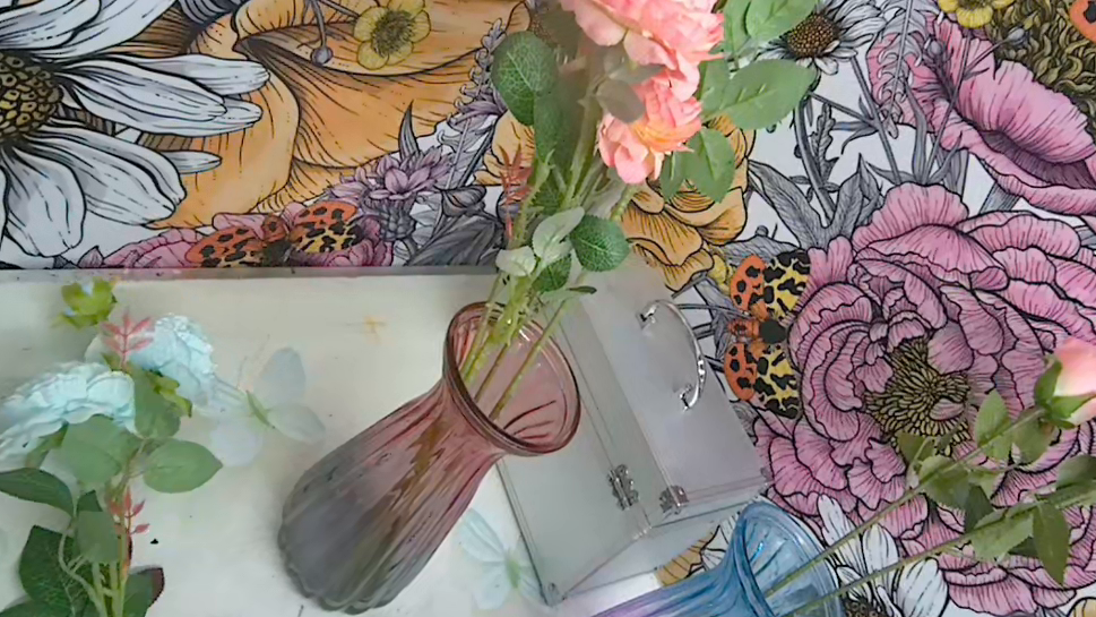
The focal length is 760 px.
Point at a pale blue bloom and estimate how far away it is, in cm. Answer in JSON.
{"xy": [75, 392], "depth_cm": 43.4}
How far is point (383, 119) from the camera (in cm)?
62.5
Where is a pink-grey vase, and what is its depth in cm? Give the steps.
Pixel: (376, 505)
Edges: (306, 594), (547, 341)
Size in the image = √((547 - 306)² + (594 - 341)²) = 349 px
Physical size ≈ 23.3 cm
Distance from the camera = focal length · physical size / size in the image = 760 · 23.3 / 349 = 50.7 cm
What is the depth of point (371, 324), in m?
0.716
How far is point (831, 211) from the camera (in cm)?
75.1
